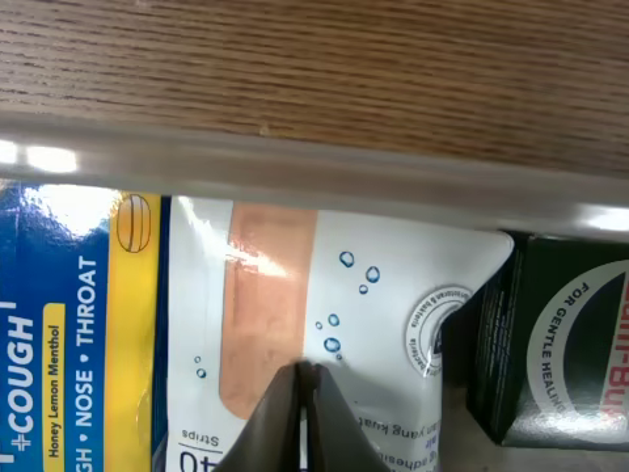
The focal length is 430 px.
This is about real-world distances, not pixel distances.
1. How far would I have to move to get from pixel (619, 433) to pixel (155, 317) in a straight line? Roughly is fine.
13 cm.
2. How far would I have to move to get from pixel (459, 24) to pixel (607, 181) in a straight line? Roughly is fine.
7 cm.
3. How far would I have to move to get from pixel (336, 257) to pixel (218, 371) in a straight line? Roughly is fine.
4 cm.
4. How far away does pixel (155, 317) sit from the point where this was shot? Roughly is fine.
11 cm.
